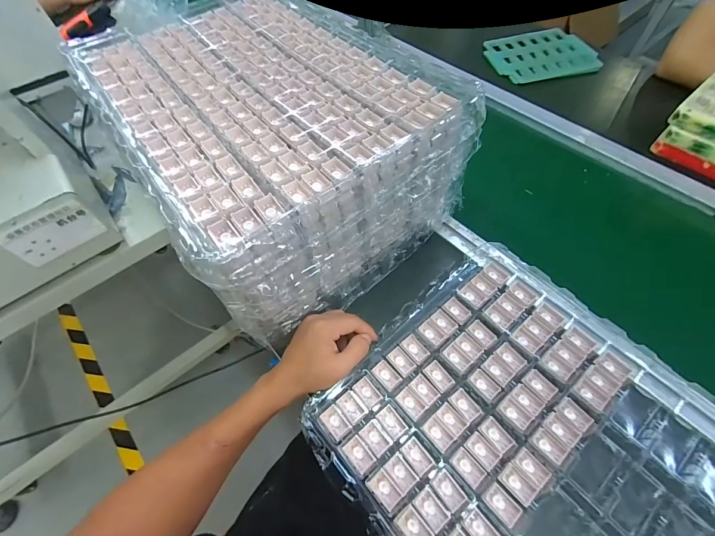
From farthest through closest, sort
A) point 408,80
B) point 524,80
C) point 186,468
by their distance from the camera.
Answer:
point 524,80
point 408,80
point 186,468

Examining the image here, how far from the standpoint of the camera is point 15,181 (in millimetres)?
536

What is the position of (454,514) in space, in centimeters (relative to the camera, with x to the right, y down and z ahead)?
(9.7, 24.6, 33.3)

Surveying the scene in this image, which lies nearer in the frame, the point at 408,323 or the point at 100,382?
the point at 408,323

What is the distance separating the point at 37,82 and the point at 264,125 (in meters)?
0.575

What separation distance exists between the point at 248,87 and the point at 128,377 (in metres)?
1.140

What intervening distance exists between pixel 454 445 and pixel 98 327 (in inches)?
52.28

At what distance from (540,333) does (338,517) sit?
1.113 ft

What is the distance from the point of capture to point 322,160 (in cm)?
35.1

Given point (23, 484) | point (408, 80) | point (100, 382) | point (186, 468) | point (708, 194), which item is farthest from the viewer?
point (100, 382)

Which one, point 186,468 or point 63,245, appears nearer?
point 186,468

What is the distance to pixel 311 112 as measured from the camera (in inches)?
15.76

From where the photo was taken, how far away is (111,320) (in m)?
1.157

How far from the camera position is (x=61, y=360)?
1208mm

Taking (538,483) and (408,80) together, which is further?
(408,80)

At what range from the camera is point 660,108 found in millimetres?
649

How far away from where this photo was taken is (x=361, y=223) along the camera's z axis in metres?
0.393

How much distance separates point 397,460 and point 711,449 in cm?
33.1

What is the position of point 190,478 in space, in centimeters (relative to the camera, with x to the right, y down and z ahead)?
(-15.9, 20.1, 31.9)

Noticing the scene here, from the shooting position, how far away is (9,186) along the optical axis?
1.739ft

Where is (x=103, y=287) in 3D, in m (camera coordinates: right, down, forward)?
(-0.905, 0.069, 1.189)

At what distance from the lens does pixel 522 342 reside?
0.421 m

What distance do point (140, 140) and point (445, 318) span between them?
43.0 centimetres
